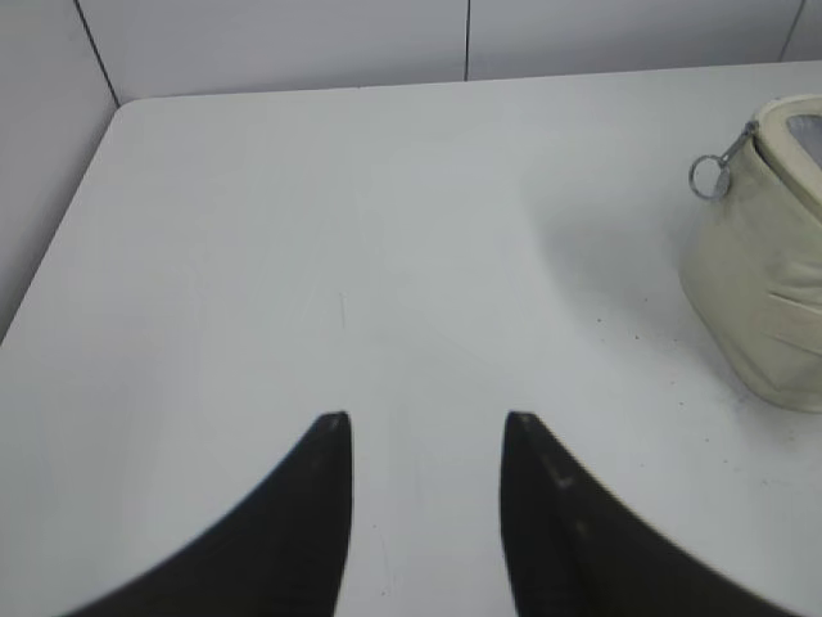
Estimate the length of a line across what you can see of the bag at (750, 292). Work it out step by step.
Physical size ≈ 17.3 cm
Opposite edges: (750, 120), (750, 390)
Size in the image = 390 - 120 = 270 px
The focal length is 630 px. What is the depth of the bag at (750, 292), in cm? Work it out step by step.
Distance = focal length × physical size / size in the image = 630 × 17.3 / 270 = 40.4 cm
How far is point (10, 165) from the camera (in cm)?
51.2
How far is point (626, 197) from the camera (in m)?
0.563
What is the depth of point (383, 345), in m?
0.458
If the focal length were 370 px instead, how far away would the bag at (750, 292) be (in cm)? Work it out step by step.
Distance = focal length × physical size / size in the image = 370 × 17.3 / 270 = 23.7 cm
